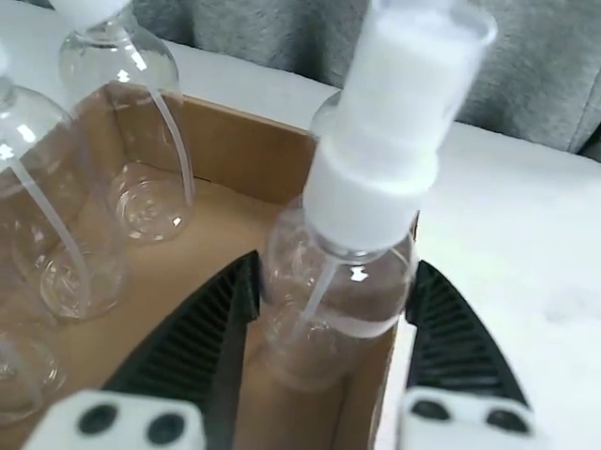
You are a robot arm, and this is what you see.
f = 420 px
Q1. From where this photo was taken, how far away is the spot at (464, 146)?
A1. approx. 315 mm

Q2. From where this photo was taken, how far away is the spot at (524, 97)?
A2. approx. 306 mm

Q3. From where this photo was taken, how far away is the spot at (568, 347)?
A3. approx. 220 mm

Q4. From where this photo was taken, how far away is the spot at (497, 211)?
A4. approx. 275 mm

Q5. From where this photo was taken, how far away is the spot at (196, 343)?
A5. approx. 97 mm

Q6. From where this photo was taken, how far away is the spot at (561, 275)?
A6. approx. 249 mm

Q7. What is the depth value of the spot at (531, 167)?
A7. approx. 306 mm

